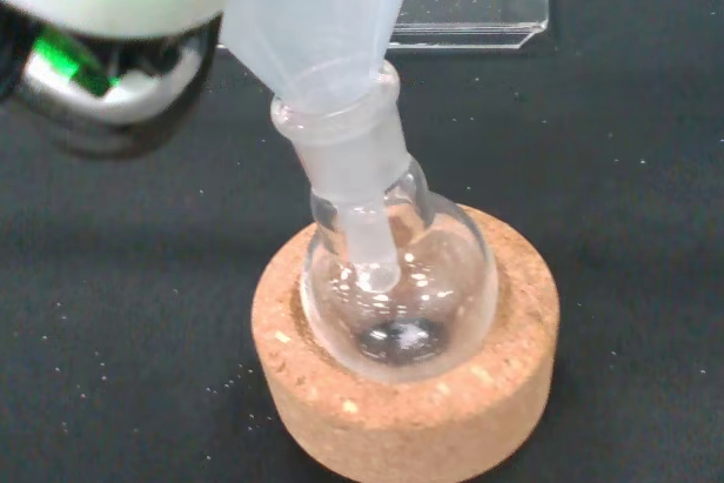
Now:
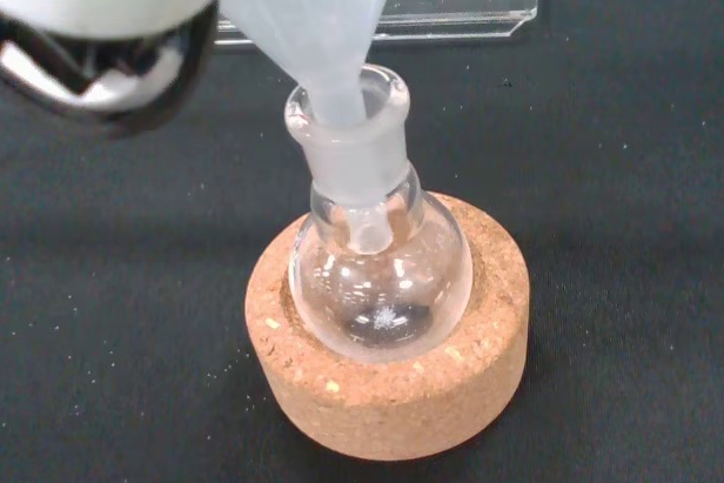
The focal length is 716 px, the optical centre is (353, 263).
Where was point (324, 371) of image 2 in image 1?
[341, 390]
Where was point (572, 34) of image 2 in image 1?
[584, 48]
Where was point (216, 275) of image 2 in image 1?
[217, 285]
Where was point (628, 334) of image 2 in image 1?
[656, 356]
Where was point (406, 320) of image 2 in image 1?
[426, 336]
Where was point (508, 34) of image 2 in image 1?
[518, 46]
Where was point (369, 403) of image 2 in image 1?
[391, 426]
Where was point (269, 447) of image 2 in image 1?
[275, 471]
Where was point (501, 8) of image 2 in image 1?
[510, 20]
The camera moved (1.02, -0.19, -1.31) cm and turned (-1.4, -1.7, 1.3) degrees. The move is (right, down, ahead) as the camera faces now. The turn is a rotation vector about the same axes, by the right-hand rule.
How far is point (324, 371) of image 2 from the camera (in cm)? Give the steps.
Same point in image 1: (341, 390)
Lens distortion: small
Corrected for the turn = (341, 390) rotated by (1.4, 1.7, -1.3) degrees = (365, 372)
Disparity in x = 365 - 324 = 41 px
Pixels from centre = 365 - 353 = 12 px
Depth = (focal length * move right - pixels from centre * move ahead) / disparity = (716 * 1.02 - 12 * (-1.31)) / 41 = (730.32 - (-15.72)) / 41 = 746.04 / 41 = 18.2 cm
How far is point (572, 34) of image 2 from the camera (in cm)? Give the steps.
Same point in image 1: (584, 48)
Lens distortion: small
Corrected for the turn = (584, 48) rotated by (1.4, 1.7, -1.3) degrees = (604, 21)
Disparity in x = 604 - 572 = 32 px
Pixels from centre = 604 - 353 = 251 px
Depth = (focal length * move right - pixels from centre * move ahead) / disparity = (716 * 1.02 - 251 * (-1.31)) / 32 = (730.32 - (-328.81)) / 32 = 1059.13 / 32 = 33.1 cm
